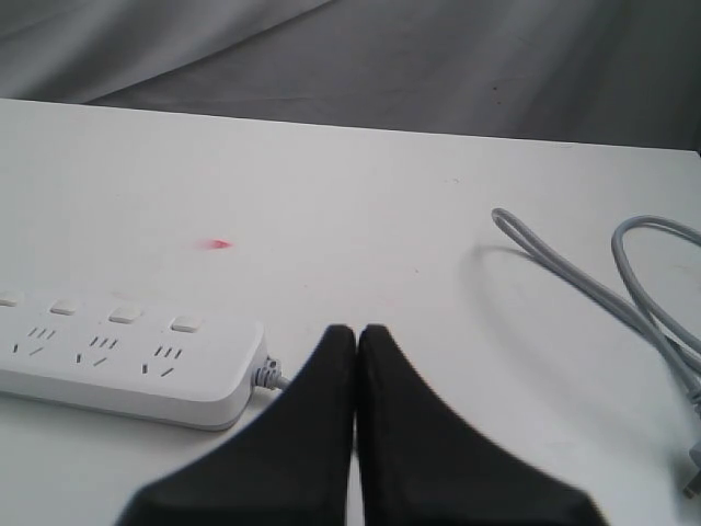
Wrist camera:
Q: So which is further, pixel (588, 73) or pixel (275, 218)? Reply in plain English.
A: Comparing pixel (275, 218) and pixel (588, 73), the more distant object is pixel (588, 73).
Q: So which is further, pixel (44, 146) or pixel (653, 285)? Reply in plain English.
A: Comparing pixel (653, 285) and pixel (44, 146), the more distant object is pixel (44, 146).
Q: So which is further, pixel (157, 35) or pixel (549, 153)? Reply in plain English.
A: Comparing pixel (549, 153) and pixel (157, 35), the more distant object is pixel (157, 35).
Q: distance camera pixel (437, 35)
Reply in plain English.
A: The camera's distance to pixel (437, 35) comes out to 114.2 cm.
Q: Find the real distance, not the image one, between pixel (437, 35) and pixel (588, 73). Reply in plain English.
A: The 3D distance between pixel (437, 35) and pixel (588, 73) comes to 32.6 cm.
